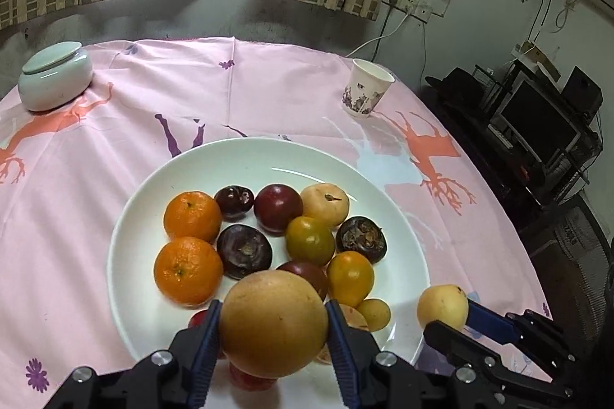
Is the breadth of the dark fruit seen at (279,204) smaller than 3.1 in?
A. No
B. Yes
B

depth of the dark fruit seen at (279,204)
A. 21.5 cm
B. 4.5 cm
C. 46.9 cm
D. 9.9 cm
A

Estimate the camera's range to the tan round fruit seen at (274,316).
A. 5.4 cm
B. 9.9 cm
B

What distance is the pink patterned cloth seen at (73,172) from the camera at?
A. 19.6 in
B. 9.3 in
B

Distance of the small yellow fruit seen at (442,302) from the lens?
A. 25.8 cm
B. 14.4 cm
B

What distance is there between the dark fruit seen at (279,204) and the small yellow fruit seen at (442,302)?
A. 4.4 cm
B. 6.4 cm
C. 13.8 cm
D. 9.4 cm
C

